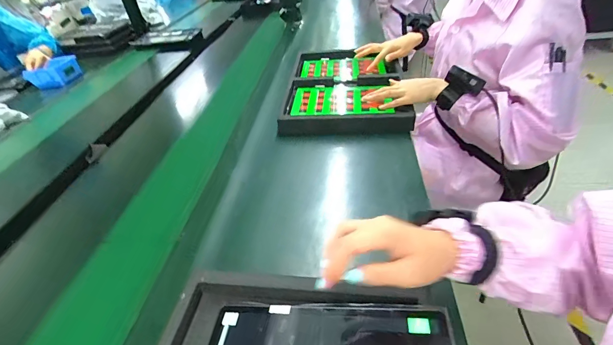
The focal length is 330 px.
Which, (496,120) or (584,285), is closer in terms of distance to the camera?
(584,285)

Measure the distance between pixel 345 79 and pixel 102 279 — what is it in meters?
0.965

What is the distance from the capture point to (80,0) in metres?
1.625

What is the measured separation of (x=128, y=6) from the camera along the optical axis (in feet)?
4.263

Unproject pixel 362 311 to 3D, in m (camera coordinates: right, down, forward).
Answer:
(0.062, 0.152, 0.363)

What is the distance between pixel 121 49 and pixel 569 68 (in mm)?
1337

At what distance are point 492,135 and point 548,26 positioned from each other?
0.192m

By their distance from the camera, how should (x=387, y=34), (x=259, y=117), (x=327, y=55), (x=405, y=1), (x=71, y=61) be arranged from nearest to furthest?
(x=259, y=117) < (x=327, y=55) < (x=71, y=61) < (x=405, y=1) < (x=387, y=34)

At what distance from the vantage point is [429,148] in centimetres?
84.9

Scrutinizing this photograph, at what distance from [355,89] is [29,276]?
44.96 inches

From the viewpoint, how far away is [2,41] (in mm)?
1244

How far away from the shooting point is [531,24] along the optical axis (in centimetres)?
54.6

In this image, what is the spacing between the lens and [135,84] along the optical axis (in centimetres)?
190.9

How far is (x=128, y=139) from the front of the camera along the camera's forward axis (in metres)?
1.254

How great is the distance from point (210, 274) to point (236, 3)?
1.648 meters

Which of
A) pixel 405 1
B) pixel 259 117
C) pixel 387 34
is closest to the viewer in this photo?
pixel 259 117

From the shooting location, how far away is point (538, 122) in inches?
21.99

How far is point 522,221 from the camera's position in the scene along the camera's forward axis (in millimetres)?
361

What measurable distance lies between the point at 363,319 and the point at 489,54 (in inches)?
20.53

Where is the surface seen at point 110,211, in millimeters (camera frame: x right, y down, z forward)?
(-747, 150, 1264)

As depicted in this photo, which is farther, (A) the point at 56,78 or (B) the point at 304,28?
(B) the point at 304,28

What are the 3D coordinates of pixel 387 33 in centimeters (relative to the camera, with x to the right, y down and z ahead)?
(40.9, -70.3, 168.2)
